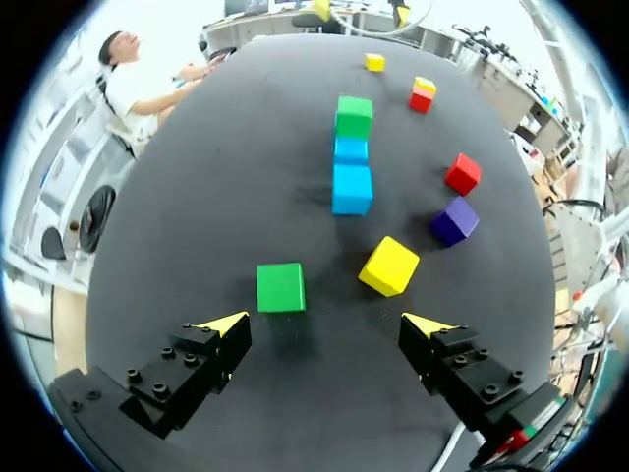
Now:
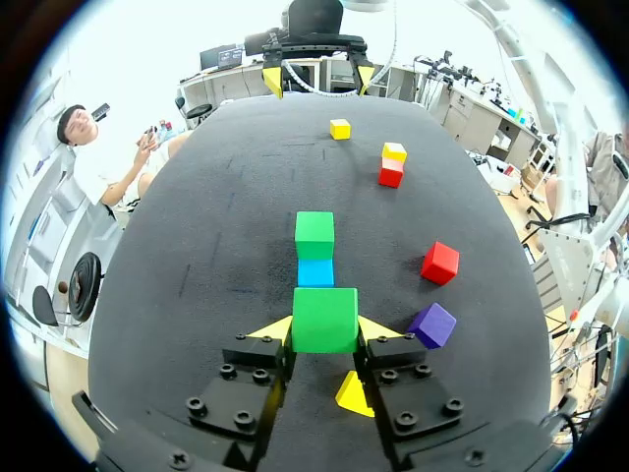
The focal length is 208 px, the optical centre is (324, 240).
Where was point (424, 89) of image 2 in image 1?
[458, 56]
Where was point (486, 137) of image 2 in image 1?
[515, 115]
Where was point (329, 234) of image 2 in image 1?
[368, 113]
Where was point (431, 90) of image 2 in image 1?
[466, 59]
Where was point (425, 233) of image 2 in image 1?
[449, 151]
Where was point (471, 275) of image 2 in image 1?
[489, 198]
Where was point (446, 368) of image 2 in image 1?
[466, 274]
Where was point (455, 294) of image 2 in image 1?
[476, 204]
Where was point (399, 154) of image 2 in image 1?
[429, 88]
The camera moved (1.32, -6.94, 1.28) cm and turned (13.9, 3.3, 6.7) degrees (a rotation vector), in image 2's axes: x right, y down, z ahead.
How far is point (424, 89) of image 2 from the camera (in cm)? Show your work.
Same point in image 1: (458, 56)
Lens distortion: too large to triangulate
Depth ≈ 174.8 cm
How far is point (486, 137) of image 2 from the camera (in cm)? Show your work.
Same point in image 1: (515, 115)
Lens distortion: too large to triangulate
Depth ≈ 130.5 cm
